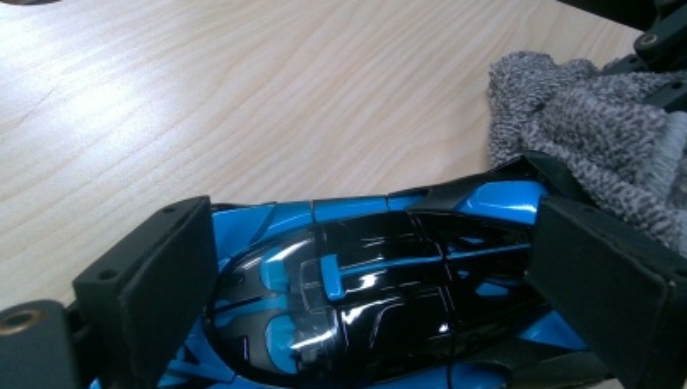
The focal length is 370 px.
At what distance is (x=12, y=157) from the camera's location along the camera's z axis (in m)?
0.142

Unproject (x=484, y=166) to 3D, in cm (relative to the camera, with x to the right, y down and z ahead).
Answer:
(6.3, -1.3, 16.8)

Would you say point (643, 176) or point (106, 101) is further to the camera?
point (106, 101)

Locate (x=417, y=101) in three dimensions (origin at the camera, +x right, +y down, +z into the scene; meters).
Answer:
(0.038, -0.048, 0.191)

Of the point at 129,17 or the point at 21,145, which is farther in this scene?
the point at 129,17

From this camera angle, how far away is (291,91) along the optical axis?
0.185 m

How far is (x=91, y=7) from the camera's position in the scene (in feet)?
0.694

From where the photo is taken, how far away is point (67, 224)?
12.7cm

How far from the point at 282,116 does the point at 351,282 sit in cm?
10.4

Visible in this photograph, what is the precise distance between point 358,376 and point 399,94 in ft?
0.476

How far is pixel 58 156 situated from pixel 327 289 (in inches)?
5.05

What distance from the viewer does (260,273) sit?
0.319 feet

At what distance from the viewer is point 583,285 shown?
0.236 feet

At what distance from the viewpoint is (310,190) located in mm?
149

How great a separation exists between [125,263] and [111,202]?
90 millimetres

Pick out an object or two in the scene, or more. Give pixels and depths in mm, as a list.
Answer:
- cloth [592,127]: 129 mm

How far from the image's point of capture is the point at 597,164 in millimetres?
123

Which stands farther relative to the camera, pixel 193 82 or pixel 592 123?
pixel 193 82
